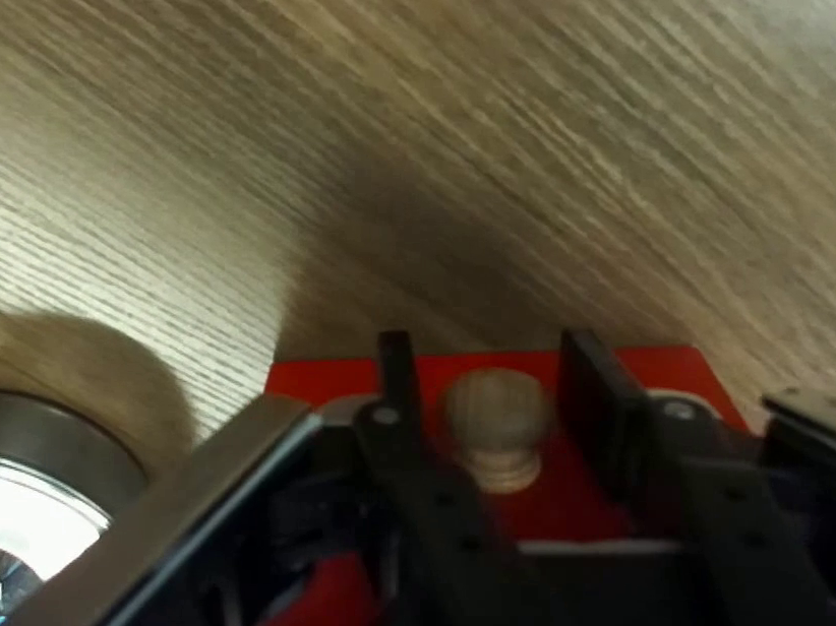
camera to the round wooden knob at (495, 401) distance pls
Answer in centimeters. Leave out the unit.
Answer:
16.7
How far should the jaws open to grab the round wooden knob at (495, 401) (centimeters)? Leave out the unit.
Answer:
2.3
